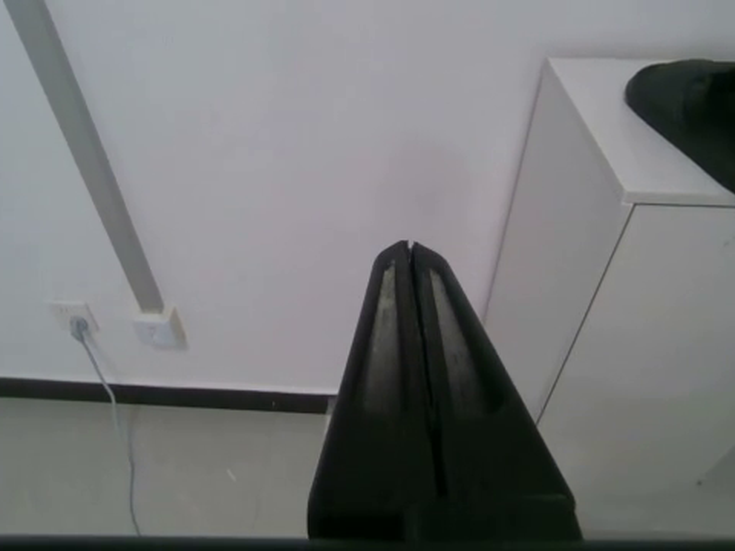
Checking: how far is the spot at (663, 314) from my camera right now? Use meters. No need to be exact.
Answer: 0.36 meters
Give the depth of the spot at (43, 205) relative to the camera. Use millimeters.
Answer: 599 millimeters
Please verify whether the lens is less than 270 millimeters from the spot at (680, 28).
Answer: no
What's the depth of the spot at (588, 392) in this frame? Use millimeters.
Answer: 426 millimeters
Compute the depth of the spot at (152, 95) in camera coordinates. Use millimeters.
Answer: 507 millimeters
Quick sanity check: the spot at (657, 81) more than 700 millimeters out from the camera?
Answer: no
